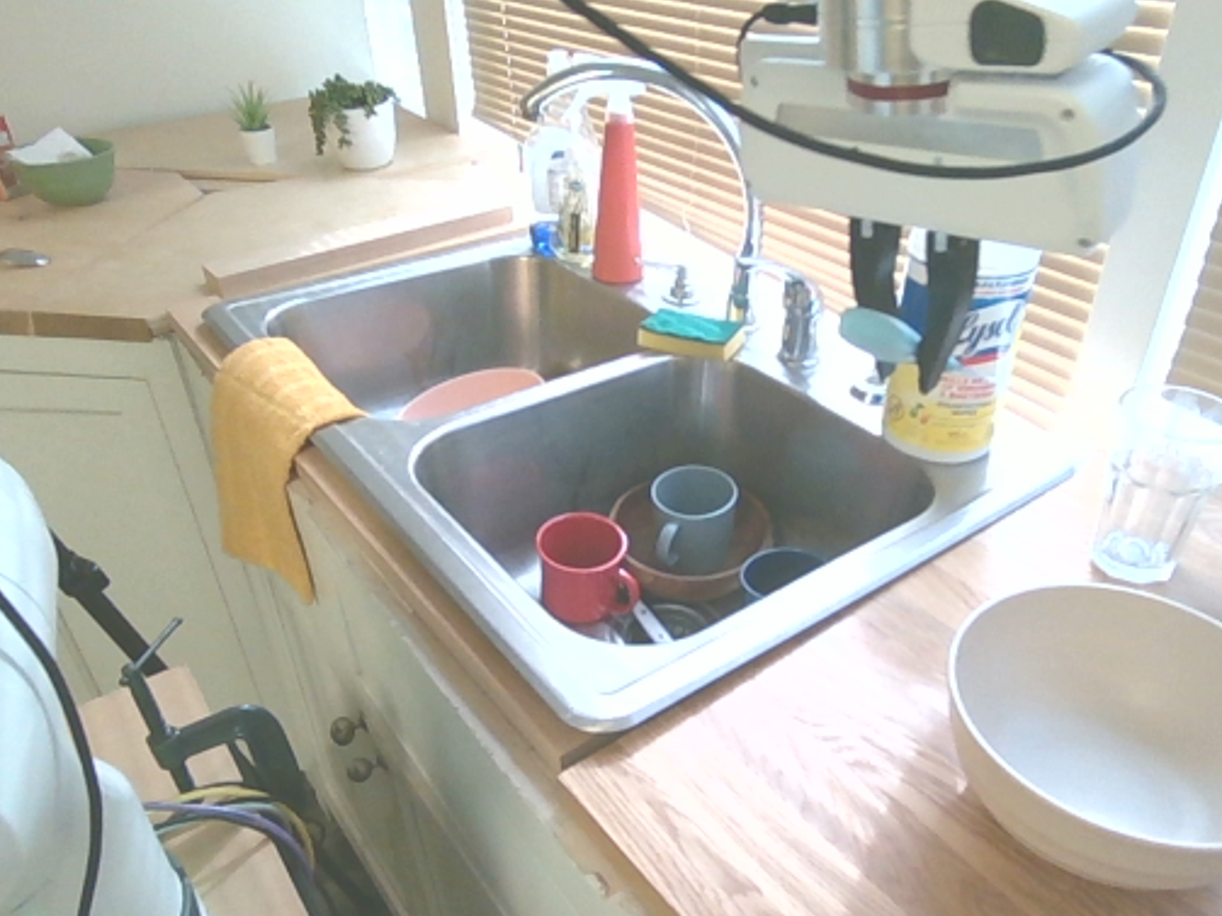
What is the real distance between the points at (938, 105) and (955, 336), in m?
0.12
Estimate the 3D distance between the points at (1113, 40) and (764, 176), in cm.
18.2
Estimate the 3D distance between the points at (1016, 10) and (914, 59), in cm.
4.4
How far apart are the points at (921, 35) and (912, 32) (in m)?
0.004
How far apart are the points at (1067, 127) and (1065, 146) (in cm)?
0.9
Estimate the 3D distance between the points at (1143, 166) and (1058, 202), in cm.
3.8
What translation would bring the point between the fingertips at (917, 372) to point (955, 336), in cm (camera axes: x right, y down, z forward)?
1.2, -1.5, -2.9
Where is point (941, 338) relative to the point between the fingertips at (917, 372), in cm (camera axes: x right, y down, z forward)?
0.2, -1.2, -3.8
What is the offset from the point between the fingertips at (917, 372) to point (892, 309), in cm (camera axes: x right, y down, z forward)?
-1.9, -3.0, -2.3
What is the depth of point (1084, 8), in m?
0.35
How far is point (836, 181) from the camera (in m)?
0.48
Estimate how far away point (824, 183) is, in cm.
48.3
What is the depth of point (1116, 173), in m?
0.39
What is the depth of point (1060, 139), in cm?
38.8
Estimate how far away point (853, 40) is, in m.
0.40
